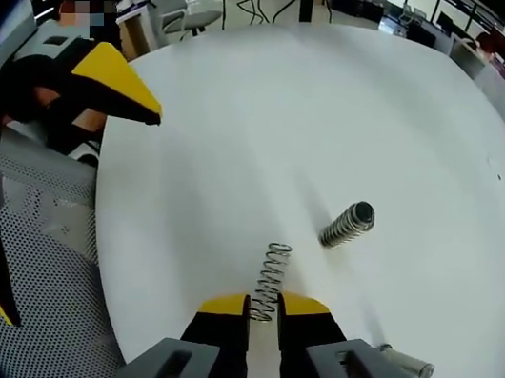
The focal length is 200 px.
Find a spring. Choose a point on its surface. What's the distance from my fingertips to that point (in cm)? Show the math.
Where the fingertips would meet: pixel (262, 299), depth ≈ 12.5 cm
Spring: pixel (262, 310), depth ≈ 11.9 cm
Forward = object depth − fingertip depth = 11.9 − 12.5 = -0.6 cm
Right of the fingertips ≈ 0.0 cm
Down from the fingertips ≈ 0.6 cm
Straight-line distance = √(forward² + right² + down²) = √((-0.6)² + 0.0² + 0.6²) = 0.8 cm
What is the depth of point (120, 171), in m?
0.167
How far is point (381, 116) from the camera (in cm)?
18.5
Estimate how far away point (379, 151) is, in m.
0.165
